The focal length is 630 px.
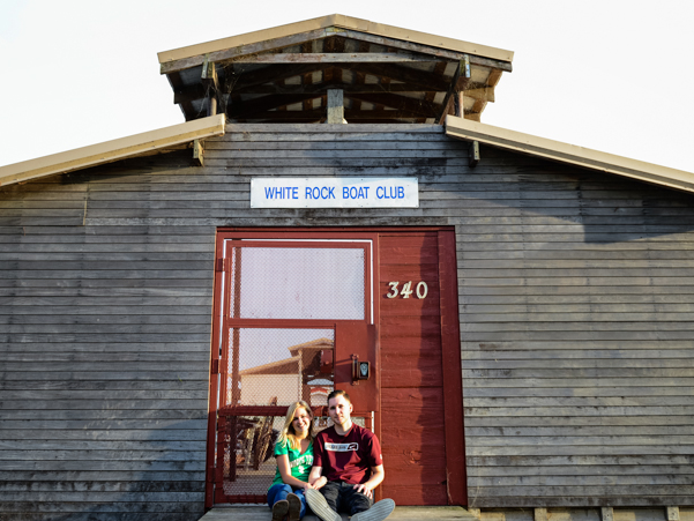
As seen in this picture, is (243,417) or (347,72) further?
(347,72)

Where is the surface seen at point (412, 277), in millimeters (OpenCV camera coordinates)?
(704, 183, 6729)

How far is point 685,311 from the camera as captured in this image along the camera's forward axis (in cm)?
674

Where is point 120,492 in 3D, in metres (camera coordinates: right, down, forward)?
(-2.22, 2.27, 6.12)

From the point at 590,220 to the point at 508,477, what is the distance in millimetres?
2872

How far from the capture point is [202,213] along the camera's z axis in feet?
22.0

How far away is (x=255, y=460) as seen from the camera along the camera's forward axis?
6.29 metres

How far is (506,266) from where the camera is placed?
6.76 meters

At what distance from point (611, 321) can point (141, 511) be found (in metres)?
5.15

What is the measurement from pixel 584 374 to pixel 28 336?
18.9 ft

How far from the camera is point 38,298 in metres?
6.48

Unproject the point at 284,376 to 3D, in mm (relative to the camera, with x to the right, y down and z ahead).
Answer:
(-632, 1165, 6338)

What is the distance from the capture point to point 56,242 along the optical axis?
260 inches

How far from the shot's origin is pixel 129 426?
623cm

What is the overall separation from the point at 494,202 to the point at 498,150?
0.61m

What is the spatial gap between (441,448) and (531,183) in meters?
3.02

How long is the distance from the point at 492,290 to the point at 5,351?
5100 mm

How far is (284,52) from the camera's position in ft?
23.6

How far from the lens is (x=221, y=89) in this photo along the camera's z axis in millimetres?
7556
